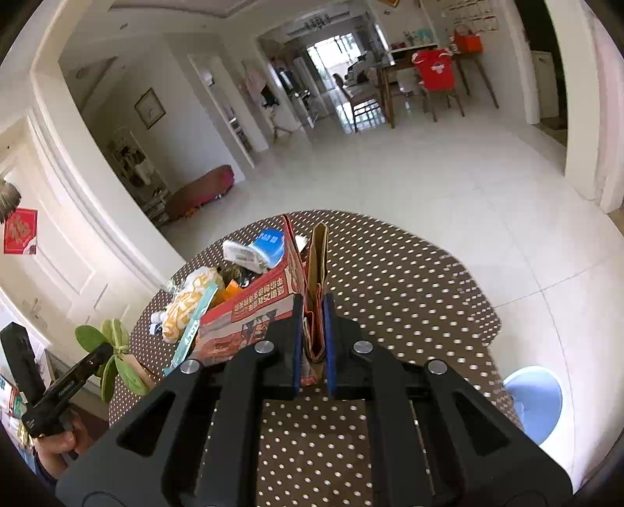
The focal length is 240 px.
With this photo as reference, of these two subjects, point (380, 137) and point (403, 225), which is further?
point (380, 137)

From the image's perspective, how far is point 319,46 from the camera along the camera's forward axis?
3927 millimetres

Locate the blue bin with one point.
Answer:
(534,402)

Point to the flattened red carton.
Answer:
(250, 312)

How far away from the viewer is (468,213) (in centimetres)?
118.9

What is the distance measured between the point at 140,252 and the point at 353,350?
1.92 m

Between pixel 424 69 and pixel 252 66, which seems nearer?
pixel 424 69

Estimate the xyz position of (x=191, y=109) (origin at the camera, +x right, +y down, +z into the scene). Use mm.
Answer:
(-1664, -1824, 2663)

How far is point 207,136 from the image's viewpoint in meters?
2.92

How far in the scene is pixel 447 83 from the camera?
1.89 m

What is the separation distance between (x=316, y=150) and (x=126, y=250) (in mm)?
2435

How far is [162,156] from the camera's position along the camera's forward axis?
123.52 inches

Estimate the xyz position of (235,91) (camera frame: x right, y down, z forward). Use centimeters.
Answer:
(-134.6, -264.1, 349.8)

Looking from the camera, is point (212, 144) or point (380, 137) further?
point (212, 144)

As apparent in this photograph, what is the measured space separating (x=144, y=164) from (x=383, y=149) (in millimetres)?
3658

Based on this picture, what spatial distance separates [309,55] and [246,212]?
4126 millimetres

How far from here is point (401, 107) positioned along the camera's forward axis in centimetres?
299.8

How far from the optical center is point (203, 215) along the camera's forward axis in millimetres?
3035

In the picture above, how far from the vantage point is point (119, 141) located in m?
2.91
